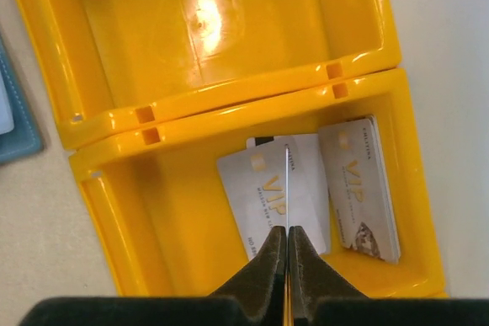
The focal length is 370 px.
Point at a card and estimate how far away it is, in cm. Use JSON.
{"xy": [251, 168], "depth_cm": 24.2}
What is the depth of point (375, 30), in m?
0.172
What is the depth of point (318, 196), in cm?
25.2
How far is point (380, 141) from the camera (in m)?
0.198
